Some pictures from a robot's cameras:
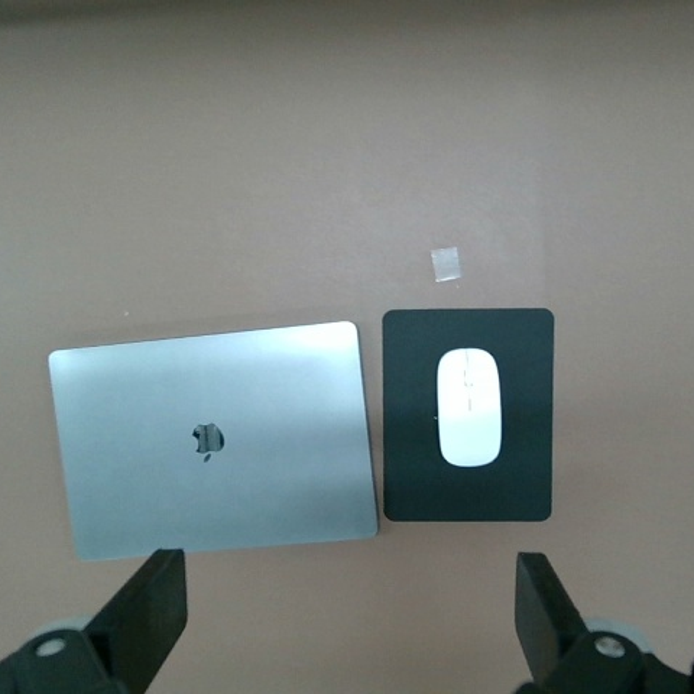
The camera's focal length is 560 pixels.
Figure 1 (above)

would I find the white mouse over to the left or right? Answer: right
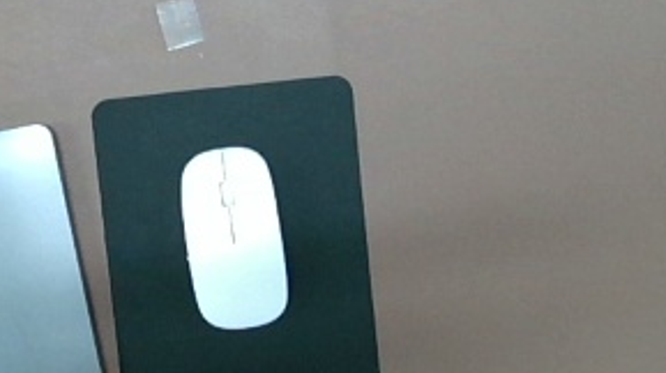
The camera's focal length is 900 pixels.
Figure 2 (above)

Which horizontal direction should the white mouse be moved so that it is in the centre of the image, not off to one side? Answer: right
